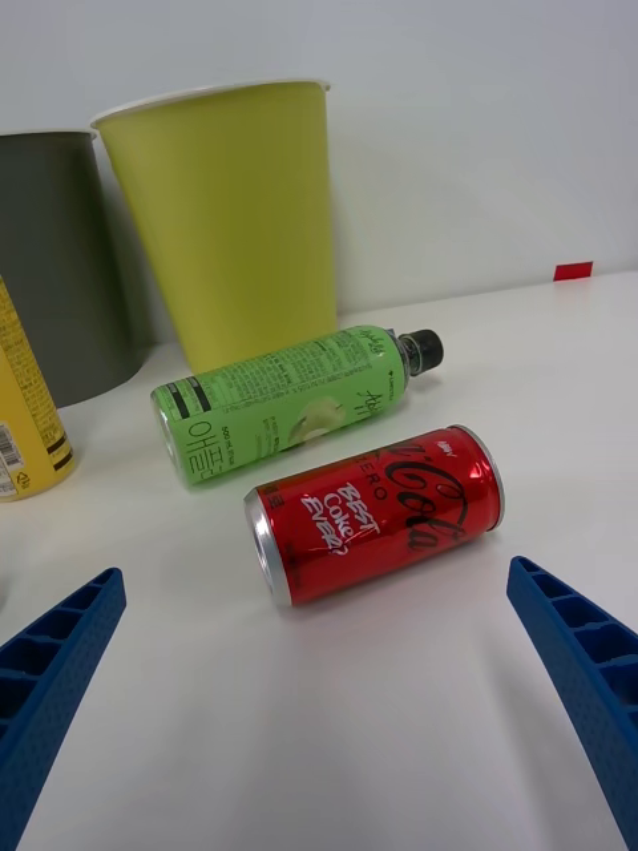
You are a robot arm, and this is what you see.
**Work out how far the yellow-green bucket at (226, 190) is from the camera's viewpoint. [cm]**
40.2 centimetres

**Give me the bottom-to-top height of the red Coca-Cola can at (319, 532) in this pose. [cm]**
5.4 centimetres

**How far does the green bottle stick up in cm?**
6.3 centimetres

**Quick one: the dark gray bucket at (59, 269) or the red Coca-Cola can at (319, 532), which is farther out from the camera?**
the dark gray bucket

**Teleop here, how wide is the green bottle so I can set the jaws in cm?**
6.0 centimetres

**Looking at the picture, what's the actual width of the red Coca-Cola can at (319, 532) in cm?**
5.0 centimetres

